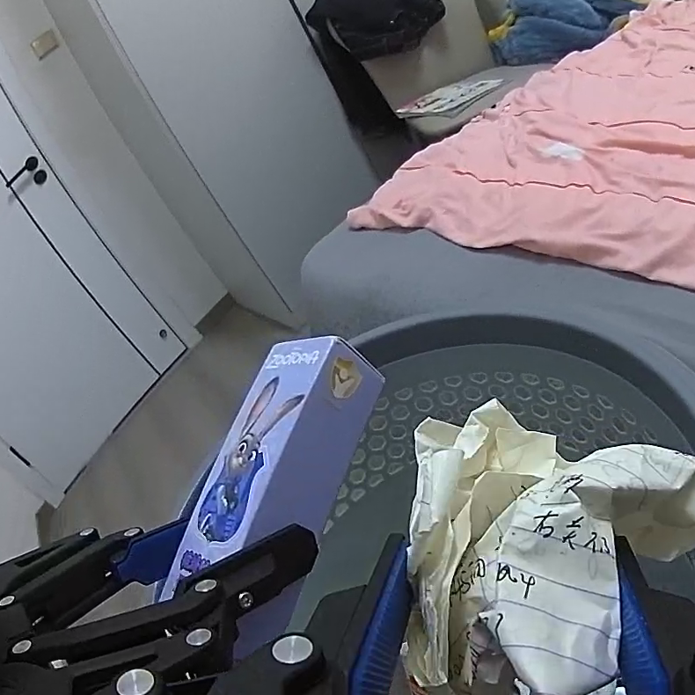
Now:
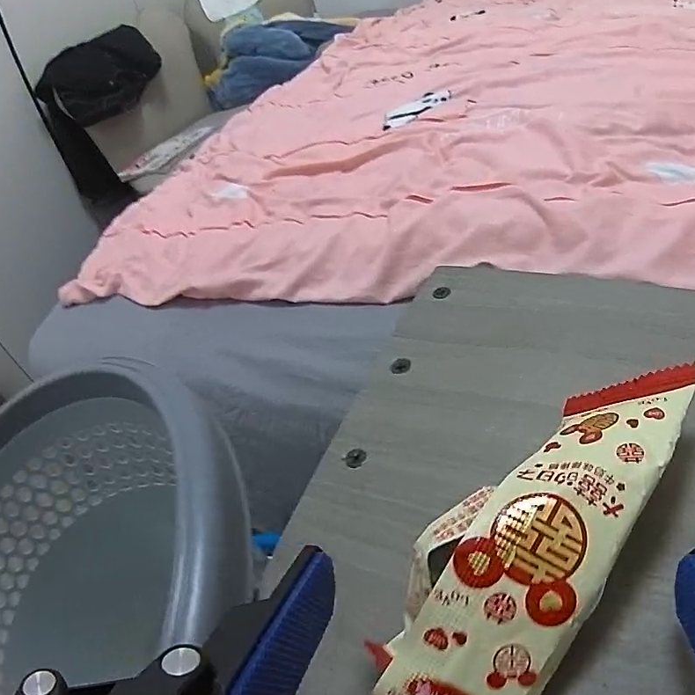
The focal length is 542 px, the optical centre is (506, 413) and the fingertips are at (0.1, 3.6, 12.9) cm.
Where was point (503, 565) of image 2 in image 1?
out of view
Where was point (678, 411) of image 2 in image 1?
out of view
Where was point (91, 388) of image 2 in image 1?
[522, 334]
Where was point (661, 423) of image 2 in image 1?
out of view
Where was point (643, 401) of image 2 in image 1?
out of view
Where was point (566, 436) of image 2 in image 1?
out of view
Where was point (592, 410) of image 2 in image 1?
out of view
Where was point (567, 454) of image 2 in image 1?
out of view
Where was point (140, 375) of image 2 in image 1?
[623, 340]
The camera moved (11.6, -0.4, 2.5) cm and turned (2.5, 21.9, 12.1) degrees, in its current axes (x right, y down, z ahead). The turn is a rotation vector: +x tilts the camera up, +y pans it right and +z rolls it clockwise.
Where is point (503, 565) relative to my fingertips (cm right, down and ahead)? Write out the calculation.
Match in image 1: out of view, so can't triangulate
Depth ≈ 11.6 cm
Right of the camera ≈ -0.1 cm
Down from the camera ≈ 3.4 cm
From the fingertips = (right, down, depth) - fingertips = (-0.1, 3.4, 11.6) - (0.1, 3.6, 12.9) = (-0.2, -0.2, -1.3) cm
If I closed now, would that point be between the fingertips? yes
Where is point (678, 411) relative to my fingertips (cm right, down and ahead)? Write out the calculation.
Match in image 1: out of view, so can't triangulate
Depth ≈ 13.8 cm
Right of the camera ≈ 4.6 cm
Down from the camera ≈ -0.1 cm
From the fingertips = (right, down, depth) - fingertips = (4.6, -0.1, 13.8) - (0.1, 3.6, 12.9) = (4.5, -3.7, 0.9) cm
If I closed now, would that point be between the fingertips? no
